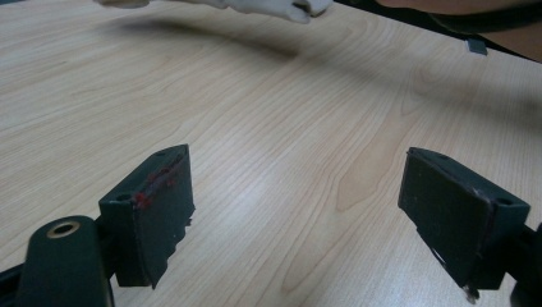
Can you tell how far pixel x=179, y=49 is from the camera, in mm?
298 mm
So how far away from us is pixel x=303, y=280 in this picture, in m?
0.135 m
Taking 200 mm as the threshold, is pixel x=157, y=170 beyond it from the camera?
No
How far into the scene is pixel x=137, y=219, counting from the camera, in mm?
65 mm
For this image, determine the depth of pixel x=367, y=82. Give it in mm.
280 mm
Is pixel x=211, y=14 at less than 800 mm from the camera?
Yes
